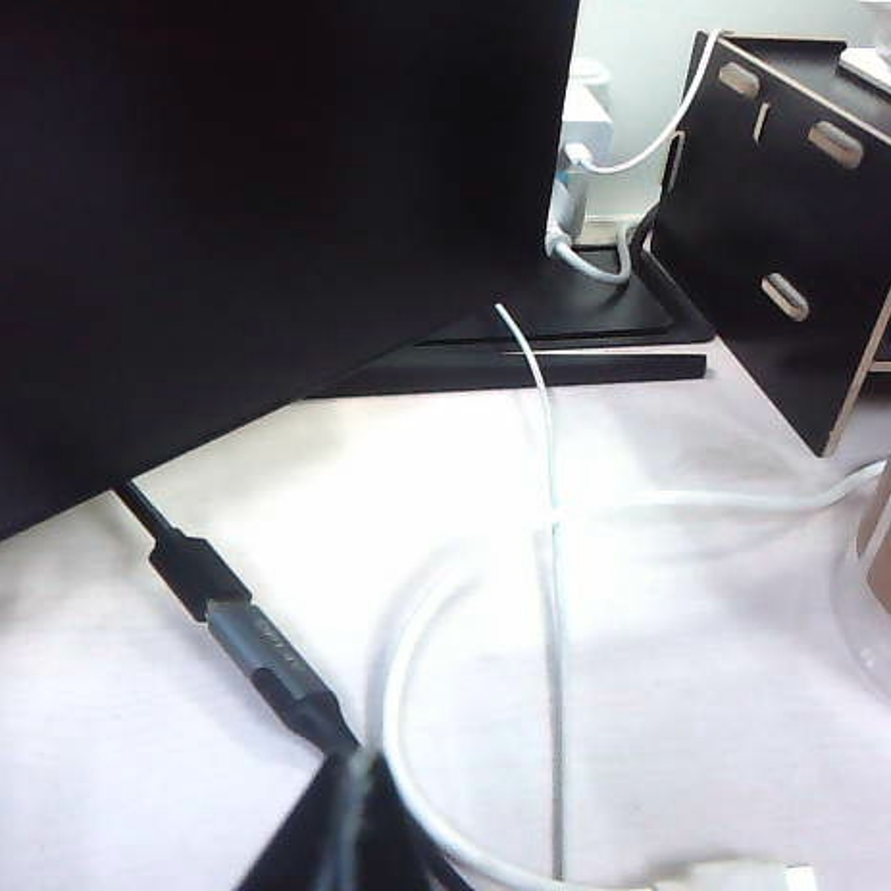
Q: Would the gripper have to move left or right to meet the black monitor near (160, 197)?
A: left
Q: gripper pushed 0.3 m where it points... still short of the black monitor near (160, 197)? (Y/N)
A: N
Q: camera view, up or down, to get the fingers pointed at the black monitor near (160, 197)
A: up
